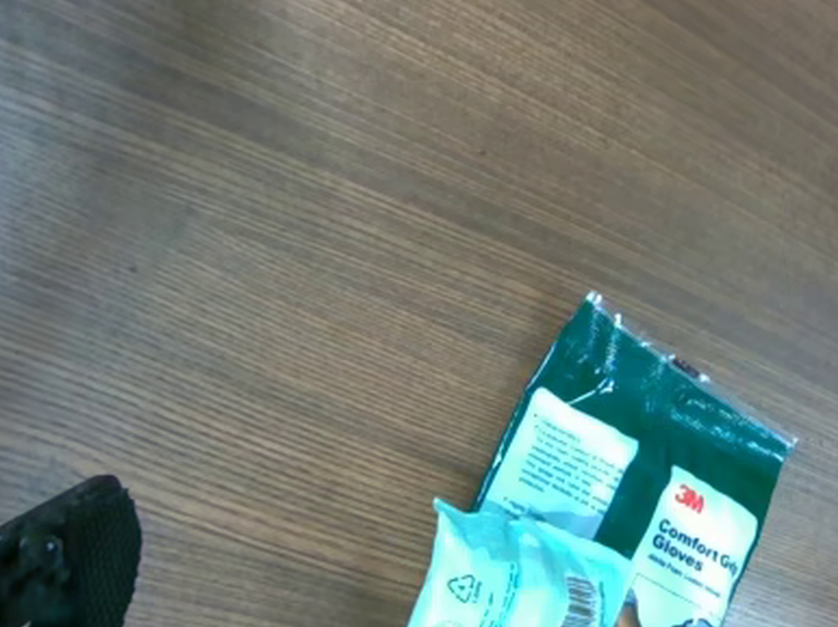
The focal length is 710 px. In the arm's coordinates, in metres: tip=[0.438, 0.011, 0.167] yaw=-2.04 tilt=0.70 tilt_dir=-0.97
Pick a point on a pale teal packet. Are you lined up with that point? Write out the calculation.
Pale teal packet: at (524, 591)
Where the gripper would land, going straight down: (315, 423)
Gap right in the picture: about 0.071 m
Gap up in the picture: about -0.058 m
Picture right, in the arm's axes = (cos(yaw), sin(yaw)) = (cos(-2.04), sin(-2.04)) = (-0.452, -0.892)
Picture up, in the arm's axes = (-sin(yaw), cos(yaw)) = (0.892, -0.452)
Move = gap right * picture right + gap up * picture up = 0.071 * (-0.452, -0.892) + (-0.058) * (0.892, -0.452) = (-0.084, -0.037) m
Target = tip + move = (0.438, 0.011) + (-0.084, -0.037) = (0.354, -0.026) m
Length of the move = sqrt((-0.084)^2 + (-0.037)^2) = 0.092 m
Lined up (within 0.02 m)? 0.092 >= 0.02, so no
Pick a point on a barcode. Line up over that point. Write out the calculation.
Barcode: at (572, 623)
Where the gripper would land, going straight down: (315, 423)
Gap right in the picture: about 0.090 m
Gap up in the picture: about -0.072 m
Picture right, in the arm's axes = (cos(yaw), sin(yaw)) = (cos(-2.04), sin(-2.04)) = (-0.452, -0.892)
Picture up, in the arm's axes = (-sin(yaw), cos(yaw)) = (0.892, -0.452)
Move = gap right * picture right + gap up * picture up = 0.090 * (-0.452, -0.892) + (-0.072) * (0.892, -0.452) = (-0.105, -0.048) m
Target = tip + move = (0.438, 0.011) + (-0.105, -0.048) = (0.333, -0.037) m
Length of the move = sqrt((-0.105)^2 + (-0.048)^2) = 0.115 m
Lined up to begin with (within 0.02 m)? 0.115 >= 0.02, so no
